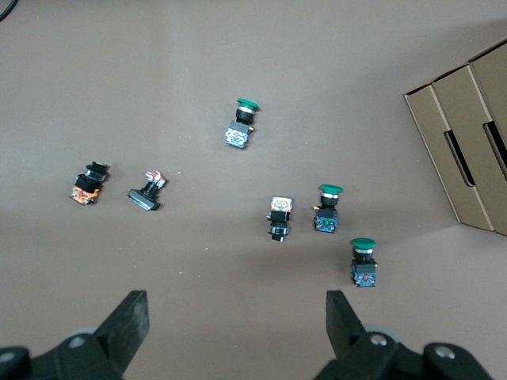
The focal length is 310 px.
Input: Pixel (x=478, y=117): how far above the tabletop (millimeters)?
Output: 149
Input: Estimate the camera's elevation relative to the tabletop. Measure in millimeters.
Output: 538
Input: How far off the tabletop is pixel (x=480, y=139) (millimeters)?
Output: 137
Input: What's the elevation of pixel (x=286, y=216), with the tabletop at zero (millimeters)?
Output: 23
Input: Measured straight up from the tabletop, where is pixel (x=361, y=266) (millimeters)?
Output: 28
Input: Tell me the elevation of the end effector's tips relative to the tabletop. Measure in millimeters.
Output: 380
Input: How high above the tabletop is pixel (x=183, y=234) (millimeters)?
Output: 0
